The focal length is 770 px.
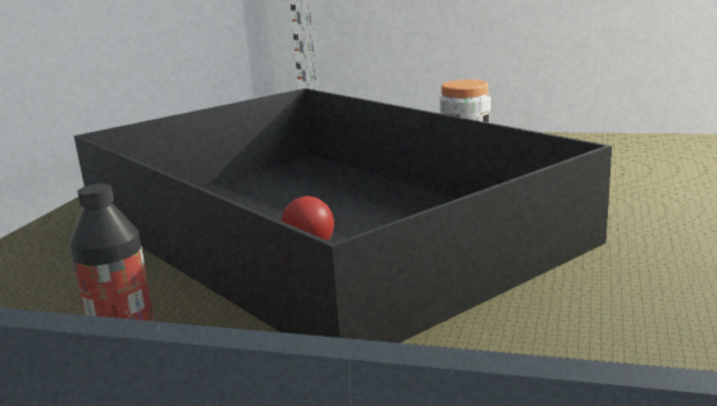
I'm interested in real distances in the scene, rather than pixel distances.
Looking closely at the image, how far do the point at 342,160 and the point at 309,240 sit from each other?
0.62 meters

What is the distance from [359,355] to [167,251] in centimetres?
59.0

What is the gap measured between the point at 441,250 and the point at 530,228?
0.438 feet

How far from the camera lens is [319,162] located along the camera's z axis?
1.31 meters

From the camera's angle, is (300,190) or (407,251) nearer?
(407,251)

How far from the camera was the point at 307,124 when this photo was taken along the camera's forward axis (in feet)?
4.37

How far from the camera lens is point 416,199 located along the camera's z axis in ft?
3.59

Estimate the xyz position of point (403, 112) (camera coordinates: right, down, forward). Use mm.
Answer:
(67, -133, 1127)

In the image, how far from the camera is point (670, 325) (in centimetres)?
71.4

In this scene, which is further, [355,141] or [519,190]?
[355,141]

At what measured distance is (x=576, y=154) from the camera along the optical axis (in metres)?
0.91

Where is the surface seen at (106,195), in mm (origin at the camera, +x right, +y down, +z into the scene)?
(-230, -7, 704)

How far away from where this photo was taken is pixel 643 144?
129.7cm

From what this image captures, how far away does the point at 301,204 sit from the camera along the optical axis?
0.91 metres

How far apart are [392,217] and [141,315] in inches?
15.77

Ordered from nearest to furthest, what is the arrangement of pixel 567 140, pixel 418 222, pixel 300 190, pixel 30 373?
pixel 30 373, pixel 418 222, pixel 567 140, pixel 300 190

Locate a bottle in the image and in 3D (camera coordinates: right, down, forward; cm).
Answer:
(109, 259), at (-22.8, 5.2, 70.2)

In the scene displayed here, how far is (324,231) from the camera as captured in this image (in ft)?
2.99
